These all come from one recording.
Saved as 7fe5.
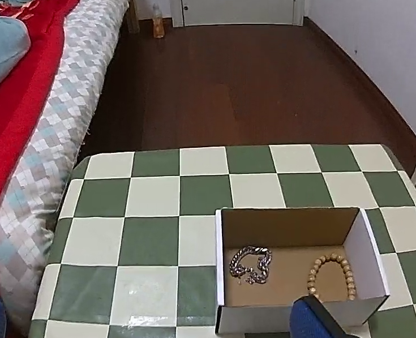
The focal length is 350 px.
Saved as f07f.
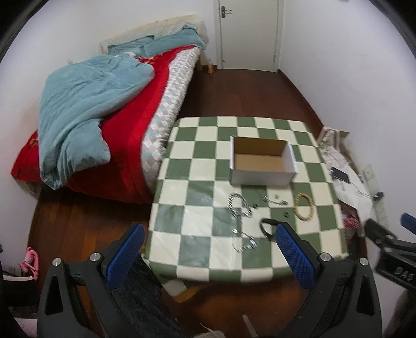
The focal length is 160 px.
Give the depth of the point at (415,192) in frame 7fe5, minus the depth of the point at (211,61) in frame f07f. -136.1 centimeters
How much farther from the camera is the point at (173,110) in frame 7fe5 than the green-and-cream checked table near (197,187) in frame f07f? 100.1 centimeters
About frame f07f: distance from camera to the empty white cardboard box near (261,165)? 46.3 centimeters
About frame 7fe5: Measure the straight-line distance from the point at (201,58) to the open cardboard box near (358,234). 159.8 centimeters
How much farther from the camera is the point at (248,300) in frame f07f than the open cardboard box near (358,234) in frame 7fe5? 19.5 centimeters
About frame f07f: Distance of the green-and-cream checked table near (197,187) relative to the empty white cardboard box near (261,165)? 20.2 centimeters
